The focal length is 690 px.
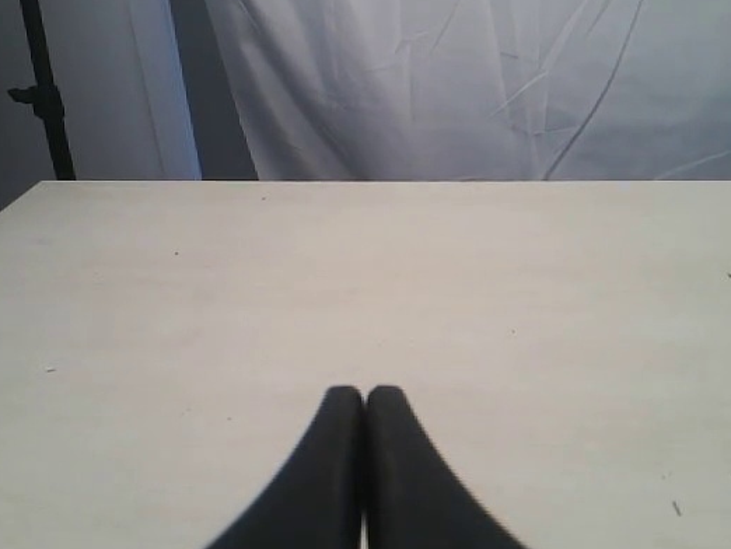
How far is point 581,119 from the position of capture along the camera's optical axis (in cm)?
77.2

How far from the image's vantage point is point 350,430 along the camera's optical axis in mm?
98

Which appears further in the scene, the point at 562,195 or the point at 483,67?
the point at 483,67

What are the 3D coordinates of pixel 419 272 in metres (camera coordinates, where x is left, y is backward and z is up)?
(-0.042, -0.536, 0.002)

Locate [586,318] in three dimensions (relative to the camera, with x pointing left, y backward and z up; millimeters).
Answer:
(-149, -472, -30)

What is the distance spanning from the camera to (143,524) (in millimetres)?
339

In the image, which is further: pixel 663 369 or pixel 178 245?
pixel 178 245

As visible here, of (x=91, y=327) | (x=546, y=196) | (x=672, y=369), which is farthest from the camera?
(x=546, y=196)

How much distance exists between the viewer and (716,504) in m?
0.34

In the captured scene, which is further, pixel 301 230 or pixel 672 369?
pixel 301 230

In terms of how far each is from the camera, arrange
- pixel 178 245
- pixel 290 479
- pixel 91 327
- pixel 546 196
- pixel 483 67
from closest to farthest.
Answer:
pixel 290 479 → pixel 91 327 → pixel 178 245 → pixel 546 196 → pixel 483 67

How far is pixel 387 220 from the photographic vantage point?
0.62 m

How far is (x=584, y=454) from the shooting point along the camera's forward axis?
0.36 meters

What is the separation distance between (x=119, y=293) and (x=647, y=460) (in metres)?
0.38

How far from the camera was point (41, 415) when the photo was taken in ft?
1.35

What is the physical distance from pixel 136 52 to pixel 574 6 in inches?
23.13

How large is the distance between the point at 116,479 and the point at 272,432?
83 mm

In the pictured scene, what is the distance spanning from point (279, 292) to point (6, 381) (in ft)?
0.62

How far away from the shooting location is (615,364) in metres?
0.43

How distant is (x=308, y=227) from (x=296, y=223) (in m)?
0.02

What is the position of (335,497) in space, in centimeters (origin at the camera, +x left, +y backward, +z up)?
(0.4, -8.2, -2.6)

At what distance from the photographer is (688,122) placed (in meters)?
0.76

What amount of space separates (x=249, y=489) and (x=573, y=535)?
15.7 cm
